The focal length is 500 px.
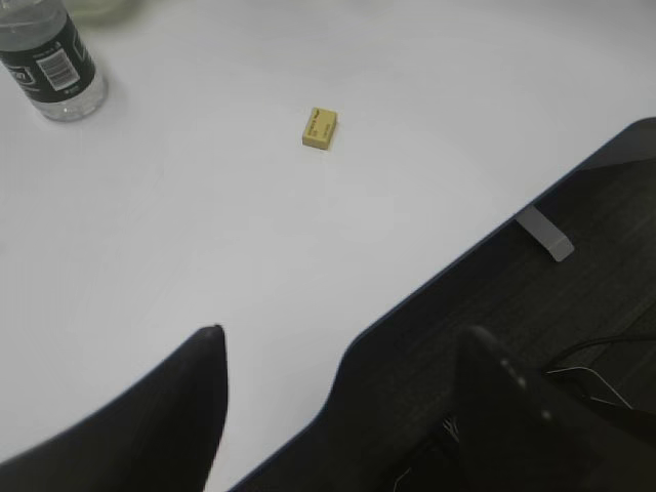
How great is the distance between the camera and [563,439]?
0.242 ft

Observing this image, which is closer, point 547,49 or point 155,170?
point 155,170

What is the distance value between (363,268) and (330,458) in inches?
27.82

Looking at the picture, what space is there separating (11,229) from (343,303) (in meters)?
0.24

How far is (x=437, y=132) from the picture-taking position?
0.41 m

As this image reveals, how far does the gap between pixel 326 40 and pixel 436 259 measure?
23.5 centimetres

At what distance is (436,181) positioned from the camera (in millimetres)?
392

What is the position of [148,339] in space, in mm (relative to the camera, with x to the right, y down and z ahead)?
(-116, 71, 327)

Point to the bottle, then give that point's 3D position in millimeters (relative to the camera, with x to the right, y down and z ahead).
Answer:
(46, 56), at (-192, -118, 347)

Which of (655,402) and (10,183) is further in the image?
(655,402)

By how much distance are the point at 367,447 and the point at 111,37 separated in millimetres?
807

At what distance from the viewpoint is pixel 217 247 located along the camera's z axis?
360 mm

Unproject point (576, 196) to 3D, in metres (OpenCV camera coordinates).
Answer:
(0.601, -0.081, 1.232)

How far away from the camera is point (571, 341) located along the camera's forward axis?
41.82 inches

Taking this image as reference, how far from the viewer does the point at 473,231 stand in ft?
1.22

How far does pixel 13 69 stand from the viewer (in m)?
0.35

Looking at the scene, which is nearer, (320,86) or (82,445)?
(82,445)

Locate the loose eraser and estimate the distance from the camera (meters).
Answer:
[321, 128], 0.401 meters

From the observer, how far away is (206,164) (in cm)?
39.4
